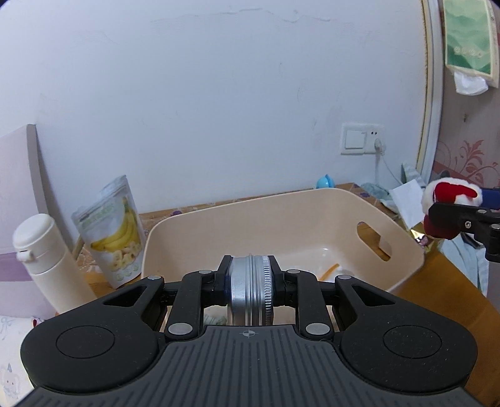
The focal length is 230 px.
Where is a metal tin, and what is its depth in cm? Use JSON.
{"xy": [252, 291], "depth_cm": 9.9}
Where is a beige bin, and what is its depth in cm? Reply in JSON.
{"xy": [281, 213], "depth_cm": 34.7}
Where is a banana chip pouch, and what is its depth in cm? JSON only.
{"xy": [117, 232], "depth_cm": 32.2}
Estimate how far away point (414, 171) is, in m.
0.686
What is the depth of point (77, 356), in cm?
3.9
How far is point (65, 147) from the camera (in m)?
0.408
